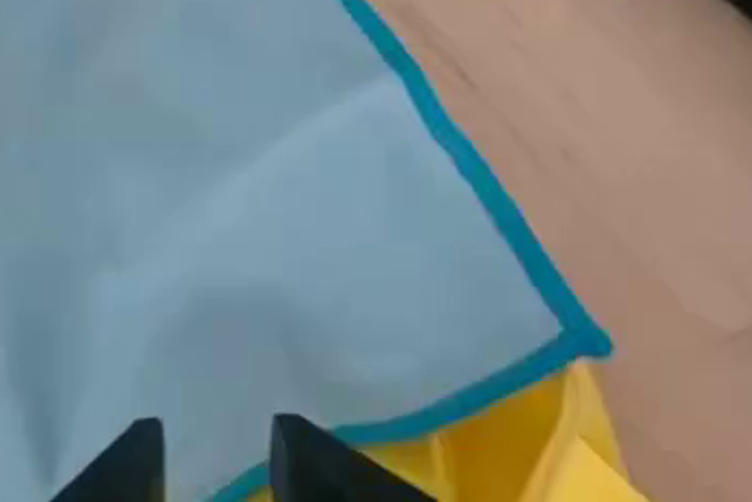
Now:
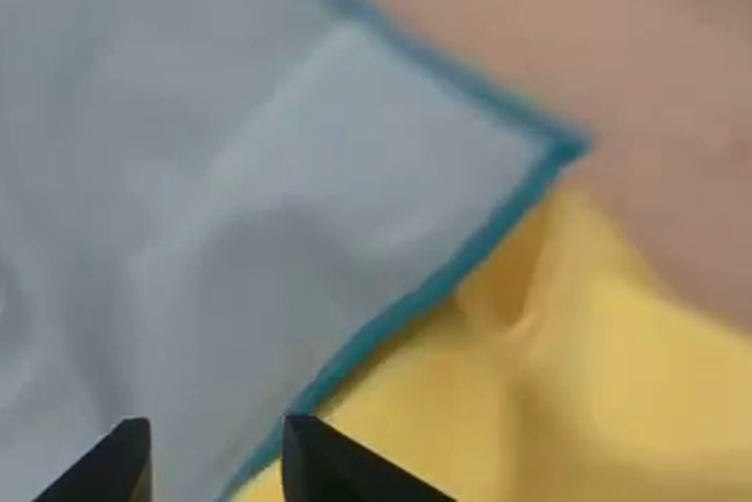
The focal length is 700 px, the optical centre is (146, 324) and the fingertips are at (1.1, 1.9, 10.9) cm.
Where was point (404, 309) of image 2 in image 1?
[370, 434]
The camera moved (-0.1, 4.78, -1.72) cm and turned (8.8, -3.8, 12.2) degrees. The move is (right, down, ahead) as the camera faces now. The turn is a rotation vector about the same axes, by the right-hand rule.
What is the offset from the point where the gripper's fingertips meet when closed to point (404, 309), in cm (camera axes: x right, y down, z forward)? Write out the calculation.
Same point in image 1: (370, 434)
Lens distortion: small
Corrected for the turn = (370, 434) rotated by (-8.8, 3.8, -12.2) degrees = (462, 492)
Disparity in y = 492 - 309 = 183 px
Pixels from centre = 492 - 324 = 168 px
Depth = (focal length × move down - pixels from centre × move ahead) / disparity = (700 × 4.78 - 168 × (-1.72)) / 183 = (3346 - (-288.96)) / 183 = 3634.96 / 183 = 19.9 cm
Right of the camera = (x - centre x) × depth / focal length = (404 - 146) × 19.9 / 700 = 7.3 cm
Down from the camera = (y - centre y) × depth / focal length = (309 - 324) × 19.9 / 700 = -0.4 cm
From the fingertips = (right, down, depth) - fingertips = (7.3, -0.4, 19.9) - (1.1, 1.9, 10.9) = (6.2, -2.3, 9.0) cm
Between the fingers? no
